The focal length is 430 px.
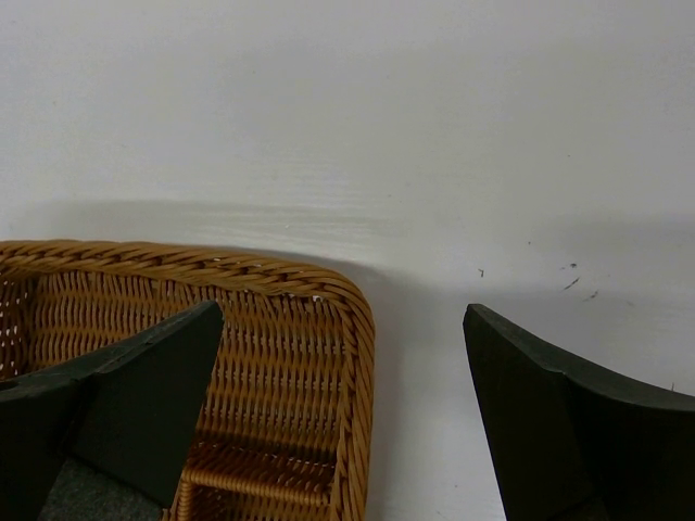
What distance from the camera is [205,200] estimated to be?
1.030ft

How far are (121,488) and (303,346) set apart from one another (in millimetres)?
196

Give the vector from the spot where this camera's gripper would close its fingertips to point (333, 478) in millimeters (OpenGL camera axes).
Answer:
(-8, -111, -100)

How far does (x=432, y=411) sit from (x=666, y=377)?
0.14 metres

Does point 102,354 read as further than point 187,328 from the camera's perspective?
No

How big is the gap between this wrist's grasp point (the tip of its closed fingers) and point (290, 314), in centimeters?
14.4

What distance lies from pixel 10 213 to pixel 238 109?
21.2 cm

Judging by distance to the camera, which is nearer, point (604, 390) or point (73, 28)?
point (604, 390)

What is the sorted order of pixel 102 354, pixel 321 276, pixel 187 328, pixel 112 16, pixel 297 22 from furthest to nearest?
pixel 112 16 → pixel 297 22 → pixel 321 276 → pixel 187 328 → pixel 102 354

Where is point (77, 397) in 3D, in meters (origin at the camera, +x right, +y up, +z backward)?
(-0.049, -0.025, -0.074)

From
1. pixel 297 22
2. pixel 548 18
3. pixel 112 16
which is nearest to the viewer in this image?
pixel 548 18

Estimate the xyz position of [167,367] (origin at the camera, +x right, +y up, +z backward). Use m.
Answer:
(-0.049, -0.028, -0.109)

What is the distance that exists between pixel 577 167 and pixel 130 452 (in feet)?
0.91

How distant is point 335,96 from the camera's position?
30.1 centimetres

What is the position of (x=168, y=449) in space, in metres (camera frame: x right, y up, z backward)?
(-0.049, -0.050, -0.110)

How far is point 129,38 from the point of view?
333 mm

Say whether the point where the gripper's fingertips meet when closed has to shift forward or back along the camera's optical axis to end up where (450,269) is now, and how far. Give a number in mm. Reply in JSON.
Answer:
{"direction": "forward", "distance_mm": 130}

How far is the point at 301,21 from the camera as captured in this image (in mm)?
308

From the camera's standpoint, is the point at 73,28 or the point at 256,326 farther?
the point at 73,28

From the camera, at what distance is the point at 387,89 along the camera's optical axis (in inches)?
11.57

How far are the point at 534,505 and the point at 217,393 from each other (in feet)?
0.82

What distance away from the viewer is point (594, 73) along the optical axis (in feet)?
0.89

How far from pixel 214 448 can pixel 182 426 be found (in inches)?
7.17

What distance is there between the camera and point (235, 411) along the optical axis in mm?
293

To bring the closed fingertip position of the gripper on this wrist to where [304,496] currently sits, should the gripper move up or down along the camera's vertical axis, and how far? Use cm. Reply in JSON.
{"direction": "down", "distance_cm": 10.9}

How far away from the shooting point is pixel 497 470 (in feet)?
0.37

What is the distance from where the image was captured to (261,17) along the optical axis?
12.37 inches
